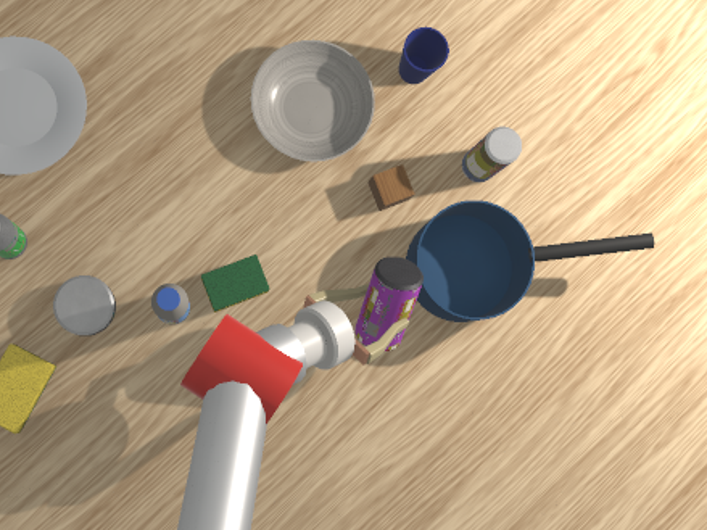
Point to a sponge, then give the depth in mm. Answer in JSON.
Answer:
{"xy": [13, 389], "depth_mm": 1332}

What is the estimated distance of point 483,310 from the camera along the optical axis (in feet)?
4.808

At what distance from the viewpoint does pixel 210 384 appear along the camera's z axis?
3.651ft

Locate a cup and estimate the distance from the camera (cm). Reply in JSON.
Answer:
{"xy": [422, 53], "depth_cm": 148.5}

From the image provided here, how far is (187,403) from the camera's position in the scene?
139.0cm

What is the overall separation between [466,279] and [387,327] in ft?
0.713

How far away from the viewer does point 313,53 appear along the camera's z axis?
57.25 inches

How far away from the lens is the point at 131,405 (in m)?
1.378

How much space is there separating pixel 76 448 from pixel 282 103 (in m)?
0.587

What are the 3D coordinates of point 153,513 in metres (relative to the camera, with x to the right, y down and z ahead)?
(-0.284, 0.353, 1.364)

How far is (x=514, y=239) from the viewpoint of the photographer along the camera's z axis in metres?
1.441

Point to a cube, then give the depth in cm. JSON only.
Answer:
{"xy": [390, 187], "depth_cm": 142.2}

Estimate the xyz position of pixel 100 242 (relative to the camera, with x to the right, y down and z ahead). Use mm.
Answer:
(-368, -33, 1399)

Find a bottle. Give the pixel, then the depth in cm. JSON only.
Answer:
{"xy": [171, 303], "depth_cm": 125.9}

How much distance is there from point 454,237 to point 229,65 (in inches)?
16.78

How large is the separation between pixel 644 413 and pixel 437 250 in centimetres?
39.9

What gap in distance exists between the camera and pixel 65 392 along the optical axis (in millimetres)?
1367

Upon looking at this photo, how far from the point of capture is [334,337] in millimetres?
1202
